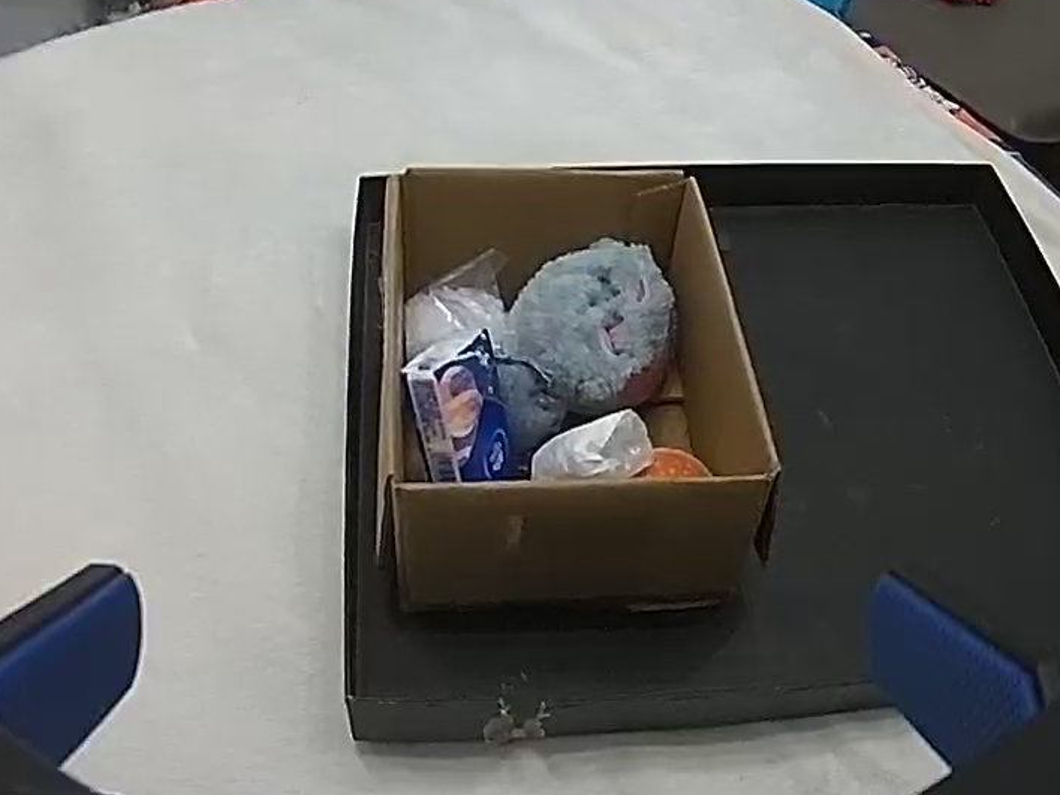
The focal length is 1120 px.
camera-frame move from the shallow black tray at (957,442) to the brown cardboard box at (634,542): 188 mm left, 19 mm down and 128 mm back
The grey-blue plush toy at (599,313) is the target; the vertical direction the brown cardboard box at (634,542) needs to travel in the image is up.
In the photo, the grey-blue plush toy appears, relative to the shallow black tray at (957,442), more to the left.
